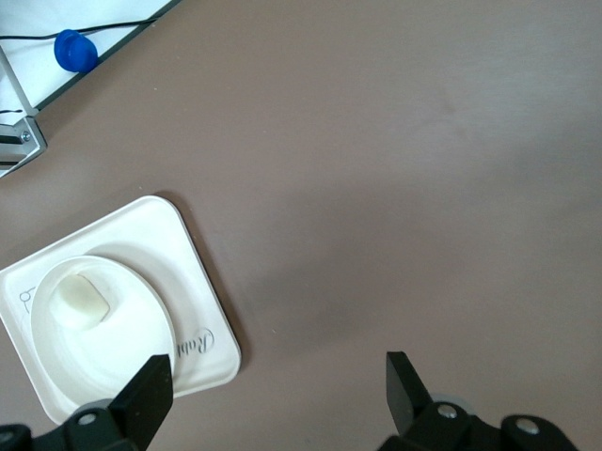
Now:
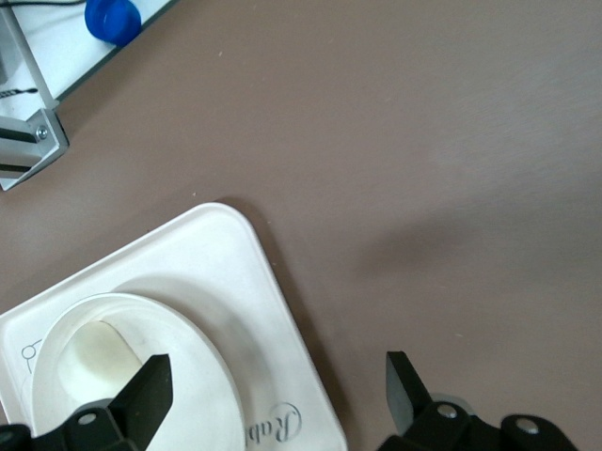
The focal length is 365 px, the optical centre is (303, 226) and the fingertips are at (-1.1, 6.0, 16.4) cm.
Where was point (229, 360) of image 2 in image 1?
[166, 301]
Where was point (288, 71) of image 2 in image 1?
[202, 106]
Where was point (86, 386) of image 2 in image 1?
[70, 317]
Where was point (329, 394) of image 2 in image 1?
[231, 323]
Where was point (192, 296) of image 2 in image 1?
[140, 258]
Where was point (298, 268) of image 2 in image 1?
[210, 240]
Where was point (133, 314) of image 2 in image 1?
[100, 270]
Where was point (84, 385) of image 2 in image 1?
[68, 317]
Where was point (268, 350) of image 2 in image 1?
[192, 294]
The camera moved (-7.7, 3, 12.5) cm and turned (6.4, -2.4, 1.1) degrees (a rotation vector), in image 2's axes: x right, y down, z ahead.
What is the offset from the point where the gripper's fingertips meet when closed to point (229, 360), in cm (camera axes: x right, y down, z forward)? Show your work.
Match in image 1: (166, 301)
Lens distortion: small
Corrected for the turn = (166, 301) rotated by (-6.4, 2.4, -1.1) degrees = (181, 346)
Shift in x = 181 - 229 = -48 px
Pixels from centre = 181 - 303 = -122 px
Depth = (focal length · move right - pixels from centre · move ahead) / shift = (365 · (-7.7) - (-122) · 12.5) / (-48) = (-2810.5 - (-1525)) / (-48) = -1285.5 / (-48) = 26.8 cm
Right of the camera = (x - centre x) · depth / focal length = (229 - 303) · 26.8 / 365 = -5.4 cm
Down from the camera = (y - centre y) · depth / focal length = (360 - 226) · 26.8 / 365 = 9.8 cm
Offset = (right, down, depth) - fingertips = (-5.4, 9.8, 26.8) - (-1.1, 6.0, 16.4) = (-4.3, 3.8, 10.4) cm
Would closing now pinch that exact spot? no
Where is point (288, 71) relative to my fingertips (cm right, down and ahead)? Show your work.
Match in image 1: (202, 106)
Lens distortion: small
Corrected for the turn = (202, 106) rotated by (-6.4, 2.4, -1.1) degrees = (219, 152)
Shift in y = 152 - 71 = 81 px
Pixels from centre = 152 - 226 = -74 px
Depth = (focal length · move down - pixels from centre · move ahead) / shift = (365 · 3 - (-74) · 12.5) / 81 = (1095 - (-925)) / 81 = 2020 / 81 = 24.9 cm
Right of the camera = (x - centre x) · depth / focal length = (288 - 303) · 24.9 / 365 = -1.0 cm
Down from the camera = (y - centre y) · depth / focal length = (71 - 226) · 24.9 / 365 = -10.6 cm
Offset = (right, down, depth) - fingertips = (-1.0, -10.6, 24.9) - (-1.1, 6.0, 16.4) = (0.1, -16.6, 8.5) cm
Would closing now pinch that exact spot? no
